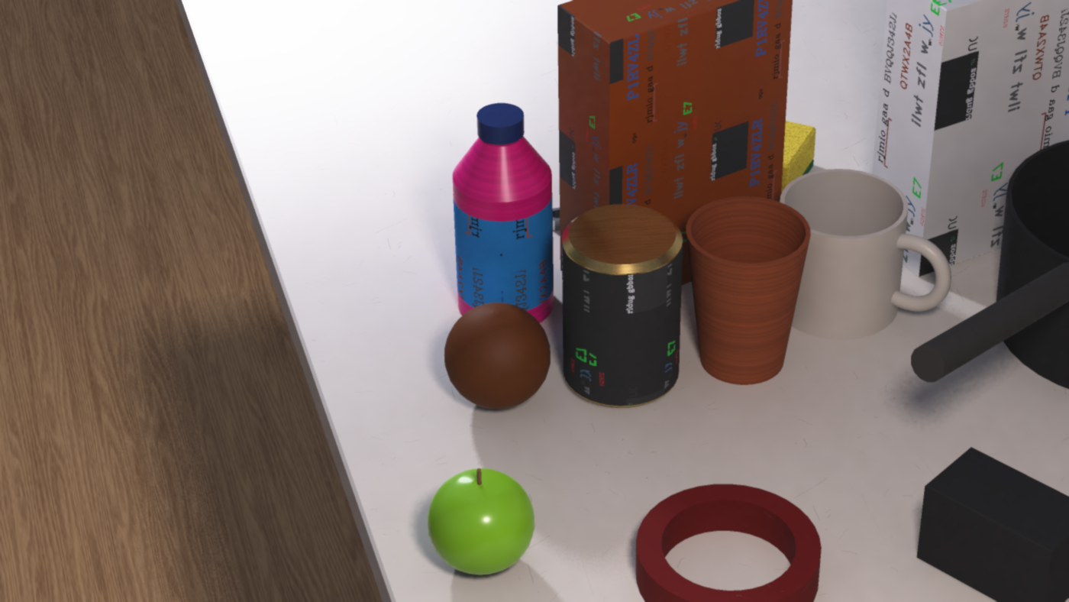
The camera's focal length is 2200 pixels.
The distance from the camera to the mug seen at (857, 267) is 141 centimetres.
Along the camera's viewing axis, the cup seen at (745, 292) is 135 centimetres out.
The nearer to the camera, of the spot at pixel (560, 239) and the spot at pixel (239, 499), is the spot at pixel (560, 239).
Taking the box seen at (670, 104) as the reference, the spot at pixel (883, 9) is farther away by 40 centimetres.
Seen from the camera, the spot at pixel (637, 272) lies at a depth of 132 centimetres.
